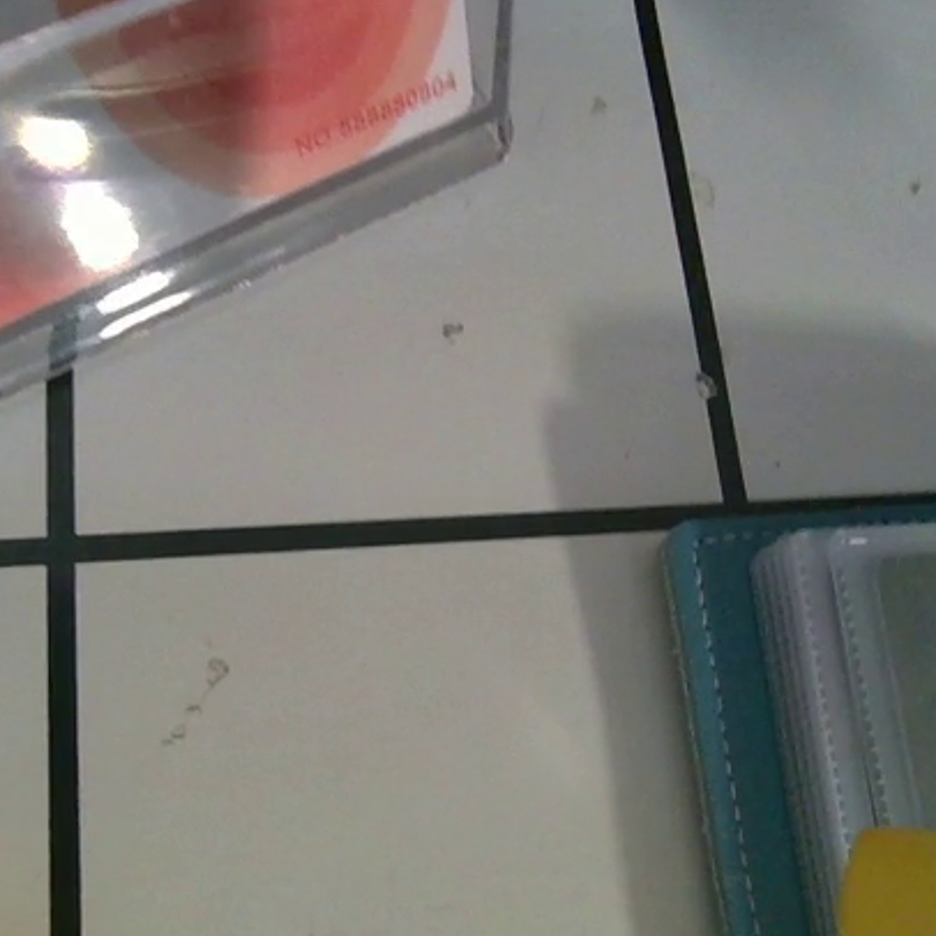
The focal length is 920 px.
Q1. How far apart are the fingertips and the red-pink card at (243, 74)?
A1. roughly 9.8 cm

